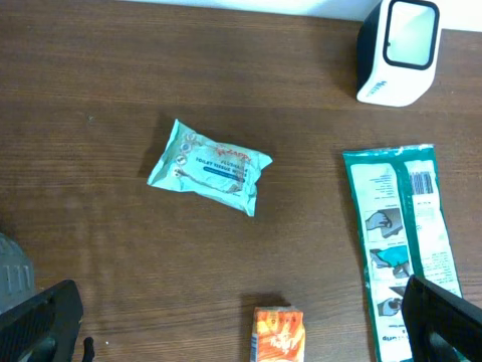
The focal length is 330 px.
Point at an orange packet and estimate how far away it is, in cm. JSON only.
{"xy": [277, 330], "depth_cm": 35.8}
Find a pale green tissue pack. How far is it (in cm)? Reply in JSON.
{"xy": [213, 169], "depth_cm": 36.9}
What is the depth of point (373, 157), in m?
0.44
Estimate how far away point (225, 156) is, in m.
0.37
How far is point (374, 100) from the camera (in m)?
0.46
